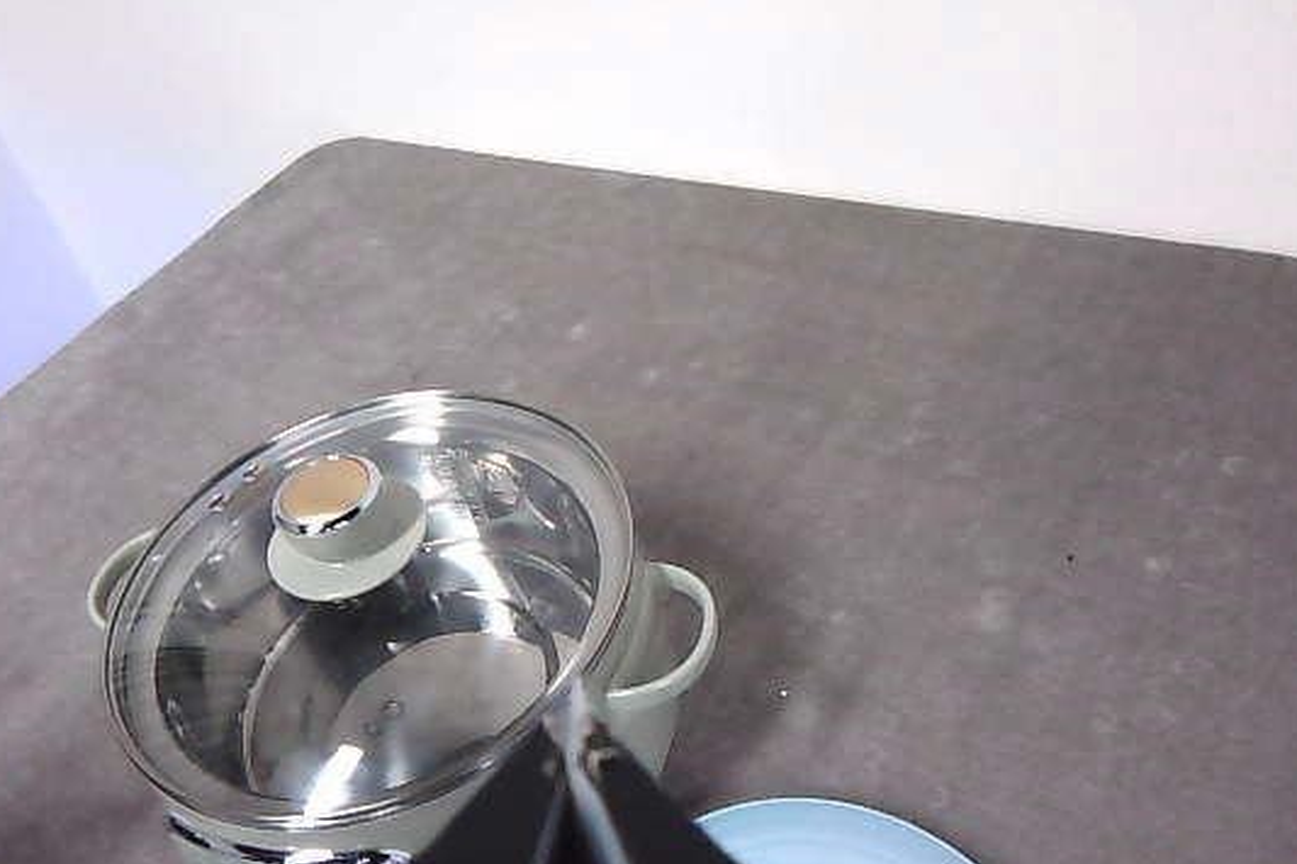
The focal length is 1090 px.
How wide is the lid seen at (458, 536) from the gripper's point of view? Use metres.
0.241 m
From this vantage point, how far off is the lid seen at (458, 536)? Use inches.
22.4 in
